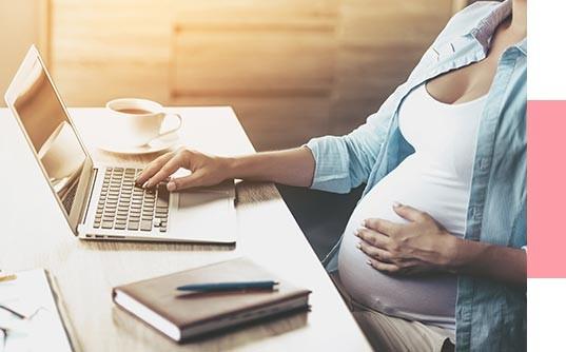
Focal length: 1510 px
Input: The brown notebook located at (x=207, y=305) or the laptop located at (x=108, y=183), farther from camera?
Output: The laptop
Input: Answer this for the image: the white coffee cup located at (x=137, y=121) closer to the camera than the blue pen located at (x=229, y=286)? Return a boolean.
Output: False
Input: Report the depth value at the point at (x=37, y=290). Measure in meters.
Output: 2.042 m
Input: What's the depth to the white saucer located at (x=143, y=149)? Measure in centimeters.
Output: 258.9 cm
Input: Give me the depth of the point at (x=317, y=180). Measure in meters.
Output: 2.587 m
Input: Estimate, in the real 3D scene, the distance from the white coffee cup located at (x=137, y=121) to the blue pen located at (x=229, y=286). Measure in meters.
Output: 0.645 m
